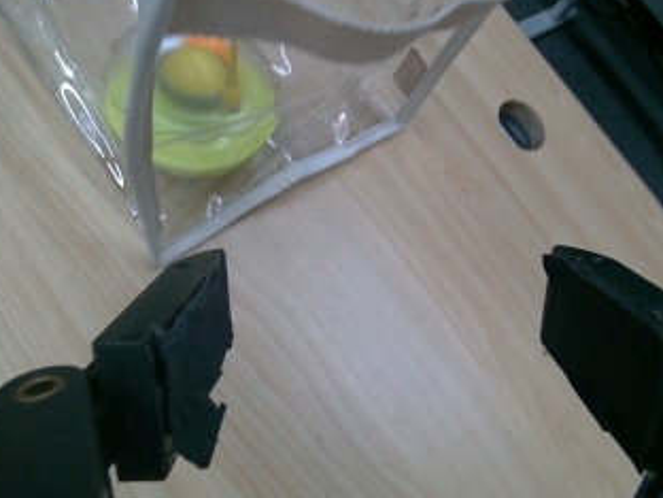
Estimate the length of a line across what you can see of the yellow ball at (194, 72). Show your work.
True size ≈ 2.5 cm
Opposite edges: (194, 47), (194, 98)
Apparent size = 98 − 47 = 51 px
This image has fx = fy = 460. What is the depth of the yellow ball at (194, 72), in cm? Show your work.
Depth = focal length × true size ÷ apparent size = 460 × 2.5 ÷ 51 = 22.5 cm
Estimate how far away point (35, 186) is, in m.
0.24
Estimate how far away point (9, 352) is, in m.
0.21
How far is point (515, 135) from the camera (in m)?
0.40
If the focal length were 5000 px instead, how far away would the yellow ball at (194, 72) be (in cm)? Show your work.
Depth = focal length × true size ÷ apparent size = 5000 × 2.5 ÷ 51 = 245.1 cm
